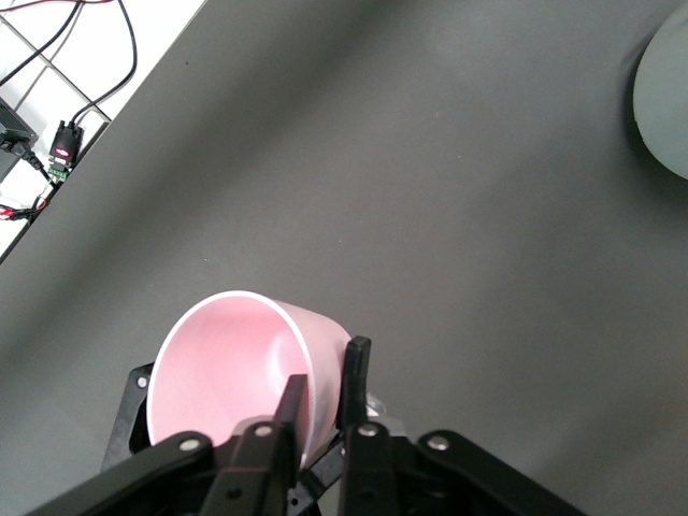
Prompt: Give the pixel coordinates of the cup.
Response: (231, 366)

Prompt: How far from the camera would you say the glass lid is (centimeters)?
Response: Not visible.

